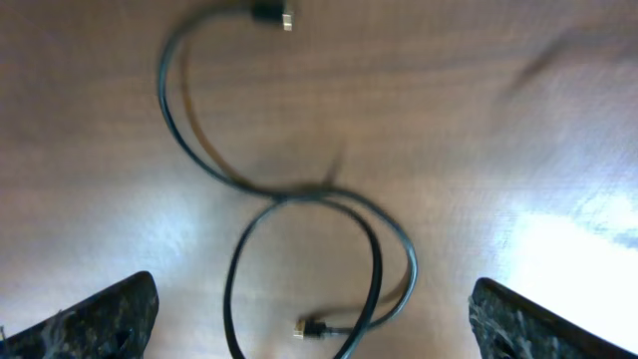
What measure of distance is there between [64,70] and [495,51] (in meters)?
0.348

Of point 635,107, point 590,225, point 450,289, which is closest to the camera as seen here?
point 635,107

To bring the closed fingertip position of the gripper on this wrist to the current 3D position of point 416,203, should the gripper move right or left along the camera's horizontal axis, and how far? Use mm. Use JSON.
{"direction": "right", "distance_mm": 73}

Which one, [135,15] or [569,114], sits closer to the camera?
[569,114]

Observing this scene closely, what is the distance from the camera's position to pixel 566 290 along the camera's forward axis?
22.6cm

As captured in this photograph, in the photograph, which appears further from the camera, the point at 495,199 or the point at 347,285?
the point at 347,285

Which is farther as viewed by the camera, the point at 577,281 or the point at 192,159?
the point at 192,159

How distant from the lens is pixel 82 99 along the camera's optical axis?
293 mm

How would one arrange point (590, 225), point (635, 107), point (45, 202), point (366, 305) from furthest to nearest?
point (45, 202), point (366, 305), point (590, 225), point (635, 107)

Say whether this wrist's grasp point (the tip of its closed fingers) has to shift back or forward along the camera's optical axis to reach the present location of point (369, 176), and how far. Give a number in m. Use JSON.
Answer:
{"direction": "forward", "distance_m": 0.145}

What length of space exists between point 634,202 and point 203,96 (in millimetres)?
302

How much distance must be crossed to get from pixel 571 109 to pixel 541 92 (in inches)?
0.78

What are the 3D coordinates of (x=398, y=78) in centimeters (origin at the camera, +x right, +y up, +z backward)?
(5.4, 6.6, -21.2)

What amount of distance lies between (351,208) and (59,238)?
13.66 inches

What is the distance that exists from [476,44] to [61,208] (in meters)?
0.423

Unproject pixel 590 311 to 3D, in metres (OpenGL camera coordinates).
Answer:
(0.193, -0.094, -0.226)

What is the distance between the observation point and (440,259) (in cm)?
24.5

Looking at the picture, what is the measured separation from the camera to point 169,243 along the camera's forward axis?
0.320 metres

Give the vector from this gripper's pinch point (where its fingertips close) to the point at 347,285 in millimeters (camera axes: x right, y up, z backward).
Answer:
(27, -57, -182)

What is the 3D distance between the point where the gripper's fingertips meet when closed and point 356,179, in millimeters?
155

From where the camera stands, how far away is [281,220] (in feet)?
0.898

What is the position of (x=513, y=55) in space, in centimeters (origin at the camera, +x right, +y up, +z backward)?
(11.7, 7.3, -19.0)

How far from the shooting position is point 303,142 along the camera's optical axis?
0.245m

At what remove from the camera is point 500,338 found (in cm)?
8.2

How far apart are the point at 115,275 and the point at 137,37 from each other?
26.0cm

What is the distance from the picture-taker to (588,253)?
214mm

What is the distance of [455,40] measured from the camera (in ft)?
0.643
